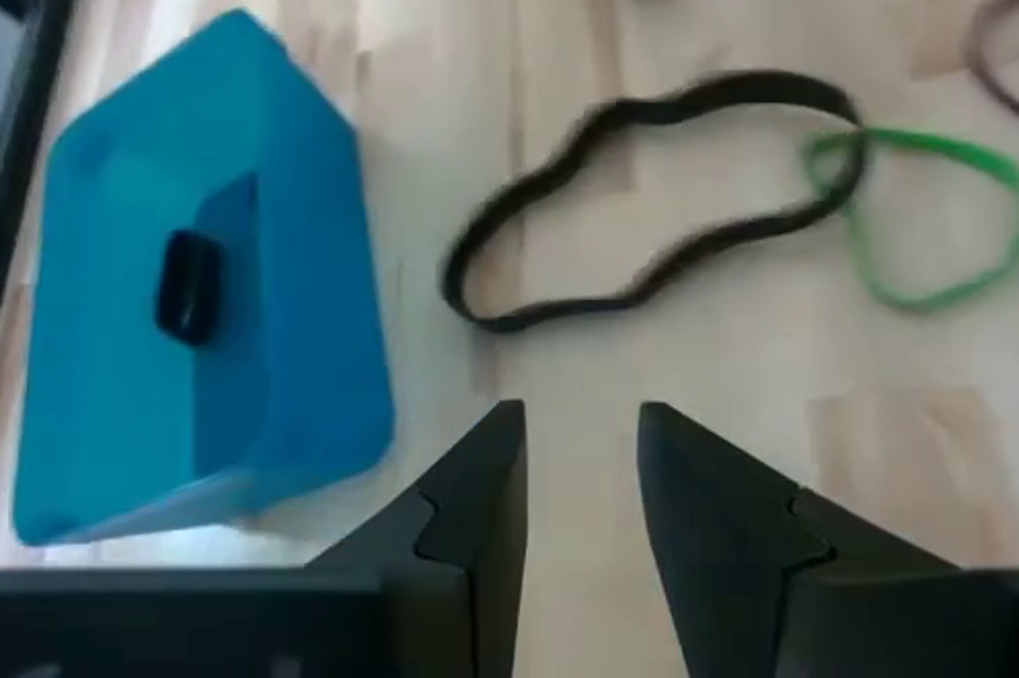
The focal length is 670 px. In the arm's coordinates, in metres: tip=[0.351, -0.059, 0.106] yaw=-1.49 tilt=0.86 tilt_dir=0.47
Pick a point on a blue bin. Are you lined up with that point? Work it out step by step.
Blue bin: at (177, 434)
Where the gripper would land if lowered vertically: (700, 511)
Gap right in the picture ≈ -0.222 m
Gap up in the picture ≈ 0.046 m
Picture right, in the arm's axes = (cos(yaw), sin(yaw)) = (cos(-1.49), sin(-1.49)) = (0.081, -0.997)
Picture up, in the arm's axes = (-sin(yaw), cos(yaw)) = (0.997, 0.081)
Move = gap right × picture right + gap up × picture up = -0.222 × (0.081, -0.997) + 0.046 × (0.997, 0.081) = (0.028, 0.225) m
Target = tip + move = (0.351, -0.059) + (0.028, 0.225) = (0.379, 0.166) m
Distance to move = √(0.028² + 0.225²) = 0.227 m
Lined up (within 0.02 m)? 0.227 ≥ 0.02, so no
